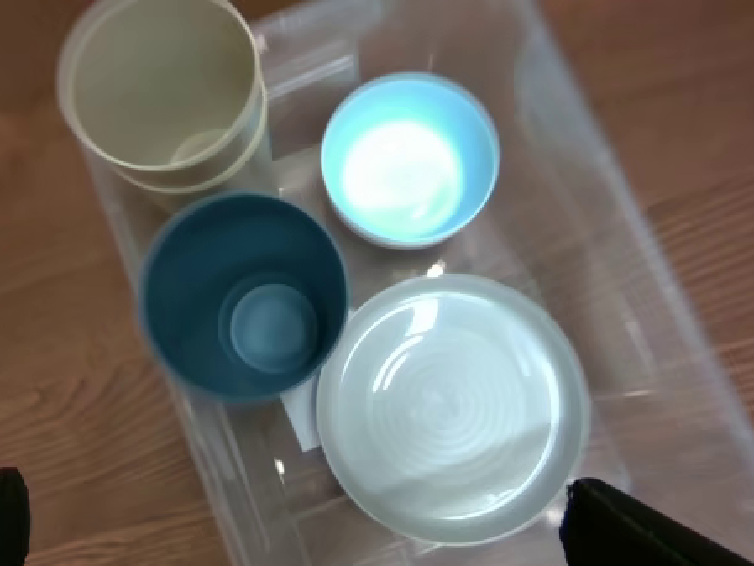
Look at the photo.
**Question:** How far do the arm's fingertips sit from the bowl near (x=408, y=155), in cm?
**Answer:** 35 cm

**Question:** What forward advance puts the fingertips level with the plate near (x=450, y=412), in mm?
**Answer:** 254 mm

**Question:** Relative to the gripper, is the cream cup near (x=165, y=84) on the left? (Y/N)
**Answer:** Y

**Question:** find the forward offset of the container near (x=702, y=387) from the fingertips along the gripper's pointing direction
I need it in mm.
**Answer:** 267 mm

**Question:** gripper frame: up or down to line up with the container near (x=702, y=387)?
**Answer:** down

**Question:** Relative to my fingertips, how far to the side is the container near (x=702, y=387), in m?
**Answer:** right 0.30 m

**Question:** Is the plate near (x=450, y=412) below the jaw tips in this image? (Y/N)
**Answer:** N

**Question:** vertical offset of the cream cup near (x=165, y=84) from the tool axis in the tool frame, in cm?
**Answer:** up 5 cm

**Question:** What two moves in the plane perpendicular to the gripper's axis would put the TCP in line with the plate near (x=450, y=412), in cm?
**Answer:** right 11 cm; down 18 cm

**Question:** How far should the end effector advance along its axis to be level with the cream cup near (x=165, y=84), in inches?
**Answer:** 10 in

